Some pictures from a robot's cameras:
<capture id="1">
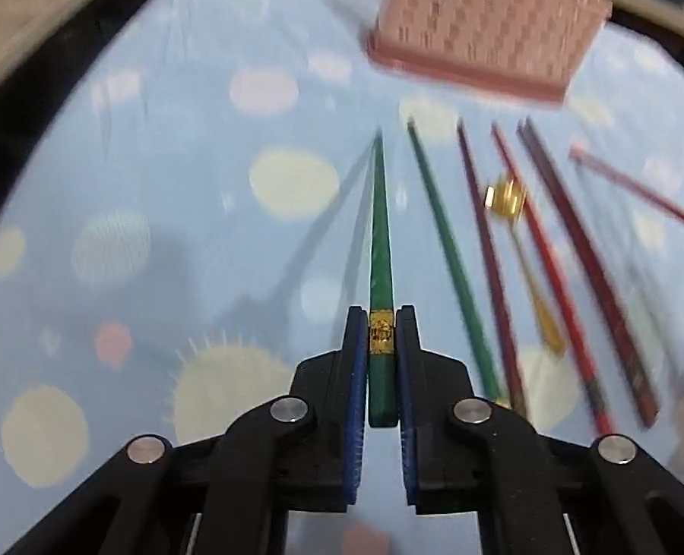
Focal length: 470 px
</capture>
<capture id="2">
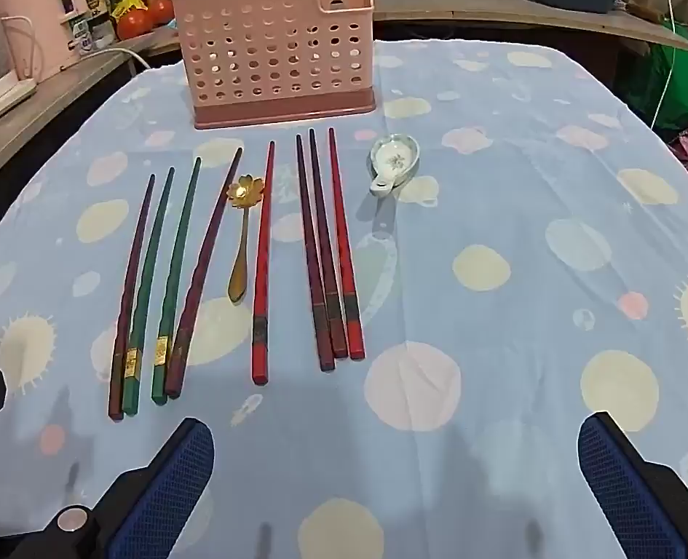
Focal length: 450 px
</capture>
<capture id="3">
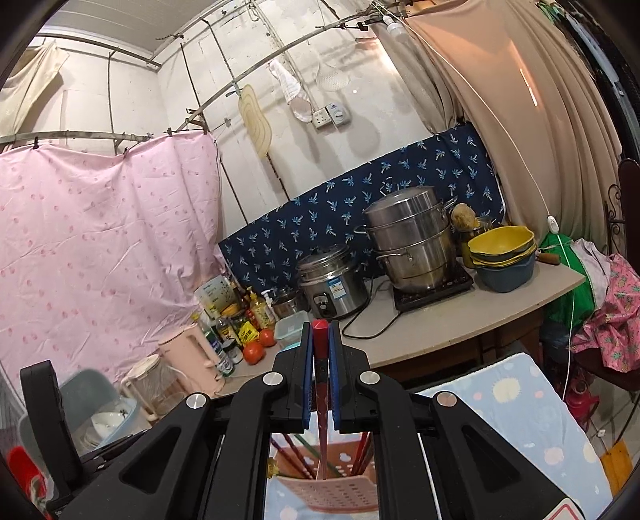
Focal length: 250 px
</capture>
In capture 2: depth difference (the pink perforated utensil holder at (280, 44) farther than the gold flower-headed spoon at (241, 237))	3 inches
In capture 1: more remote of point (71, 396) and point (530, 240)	Point (530, 240)
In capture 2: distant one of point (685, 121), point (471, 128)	Point (685, 121)
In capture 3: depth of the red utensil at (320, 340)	4 inches
